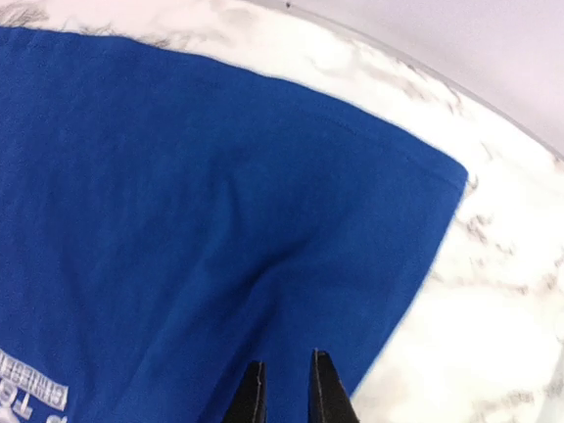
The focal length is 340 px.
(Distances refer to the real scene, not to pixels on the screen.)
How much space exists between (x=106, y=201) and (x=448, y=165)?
0.661 ft

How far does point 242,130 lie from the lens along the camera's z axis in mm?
182

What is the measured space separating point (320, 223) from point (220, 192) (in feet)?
0.178

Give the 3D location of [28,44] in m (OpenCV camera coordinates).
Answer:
(-0.191, -0.125, 0.183)

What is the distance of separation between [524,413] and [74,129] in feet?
1.141

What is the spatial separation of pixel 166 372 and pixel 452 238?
0.175 m

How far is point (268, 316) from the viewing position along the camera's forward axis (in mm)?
163

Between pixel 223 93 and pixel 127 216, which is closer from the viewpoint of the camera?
pixel 127 216

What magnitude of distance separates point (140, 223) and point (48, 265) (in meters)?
0.061

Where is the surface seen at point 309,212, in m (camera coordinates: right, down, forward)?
(0.014, 0.001, 0.175)

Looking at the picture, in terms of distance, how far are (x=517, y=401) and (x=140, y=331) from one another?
0.240 metres

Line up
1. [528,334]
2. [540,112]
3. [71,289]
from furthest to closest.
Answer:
[540,112] > [528,334] > [71,289]

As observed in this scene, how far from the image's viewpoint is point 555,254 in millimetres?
190

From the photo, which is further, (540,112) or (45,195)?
(540,112)

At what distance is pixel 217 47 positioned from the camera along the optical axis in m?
0.195

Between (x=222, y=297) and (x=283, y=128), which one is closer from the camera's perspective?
(x=222, y=297)

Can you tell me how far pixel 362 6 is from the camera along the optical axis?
0.198m

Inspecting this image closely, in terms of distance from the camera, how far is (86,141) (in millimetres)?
171

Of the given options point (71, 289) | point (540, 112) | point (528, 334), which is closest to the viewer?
point (71, 289)

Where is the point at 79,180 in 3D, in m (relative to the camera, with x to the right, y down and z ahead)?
(-0.113, -0.017, 0.165)

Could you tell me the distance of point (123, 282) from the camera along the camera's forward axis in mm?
157

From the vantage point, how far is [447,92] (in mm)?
207

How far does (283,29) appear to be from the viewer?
204mm
